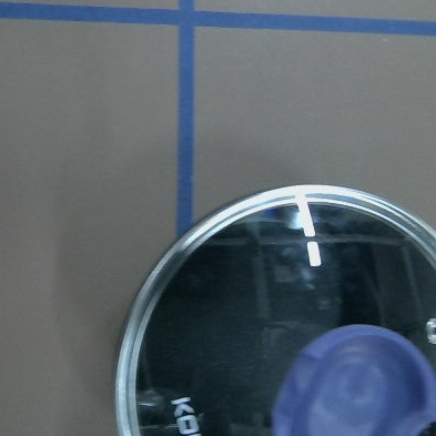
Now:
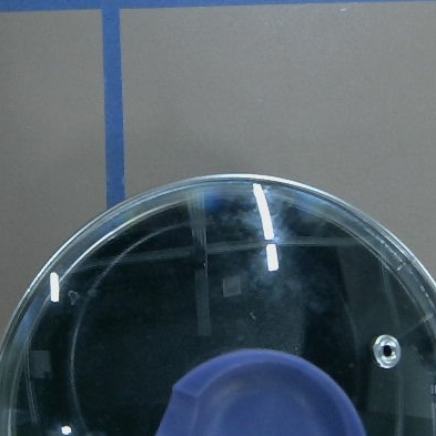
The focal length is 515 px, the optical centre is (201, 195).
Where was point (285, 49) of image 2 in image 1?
[335, 71]
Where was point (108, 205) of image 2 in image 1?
[178, 199]
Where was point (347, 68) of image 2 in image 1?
[386, 91]
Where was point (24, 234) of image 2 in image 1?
[104, 221]
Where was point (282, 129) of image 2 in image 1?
[329, 141]
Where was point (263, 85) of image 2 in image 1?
[315, 102]
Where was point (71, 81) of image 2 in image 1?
[149, 88]
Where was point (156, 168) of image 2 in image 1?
[221, 169]
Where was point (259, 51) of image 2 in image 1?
[312, 72]
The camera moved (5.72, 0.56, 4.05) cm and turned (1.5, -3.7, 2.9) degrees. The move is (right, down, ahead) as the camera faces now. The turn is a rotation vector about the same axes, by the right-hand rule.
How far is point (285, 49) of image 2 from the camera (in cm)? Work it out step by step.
In image 1: (335, 71)
Lens distortion: small
Corrected for the turn = (335, 71) rotated by (-1.5, 3.7, -2.9) degrees = (364, 75)
Parallax in x = 364 - 285 = 79 px
Pixels from centre = 364 - 201 = 163 px
Depth = (focal length * move right - pixels from centre * move ahead) / parallax = (515 * 5.72 - 163 * 4.05) / 79 = (2945.8 - 660.15) / 79 = 2285.65 / 79 = 28.9 cm
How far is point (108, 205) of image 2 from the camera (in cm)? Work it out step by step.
In image 1: (178, 199)
Lens distortion: small
Corrected for the turn = (178, 199) rotated by (-1.5, 3.7, -2.9) degrees = (212, 213)
Parallax in x = 212 - 108 = 104 px
Pixels from centre = 212 - 201 = 11 px
Depth = (focal length * move right - pixels from centre * move ahead) / parallax = (515 * 5.72 - 11 * 4.05) / 104 = (2945.8 - 44.55) / 104 = 2901.25 / 104 = 27.9 cm
